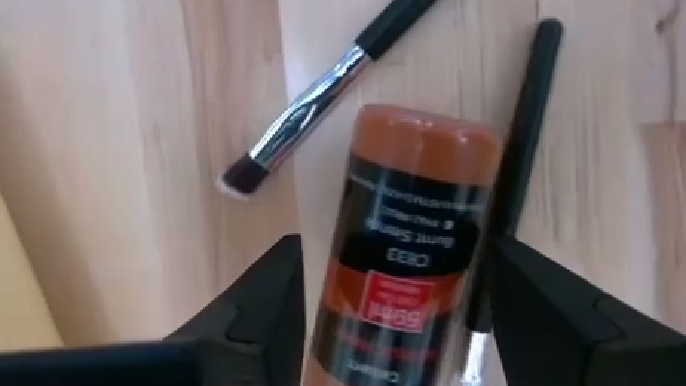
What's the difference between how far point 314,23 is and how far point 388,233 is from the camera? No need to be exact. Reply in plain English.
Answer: Relative to point 388,233, point 314,23 is further back by 3 cm.
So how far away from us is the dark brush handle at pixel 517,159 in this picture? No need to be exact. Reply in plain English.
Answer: From the lens, the dark brush handle at pixel 517,159 is about 12 cm away.
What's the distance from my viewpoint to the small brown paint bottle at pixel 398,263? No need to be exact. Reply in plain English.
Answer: The camera's distance to the small brown paint bottle at pixel 398,263 comes out to 10 cm.
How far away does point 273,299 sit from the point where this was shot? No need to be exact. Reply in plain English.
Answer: In this image, the depth of point 273,299 is roughly 7 cm.
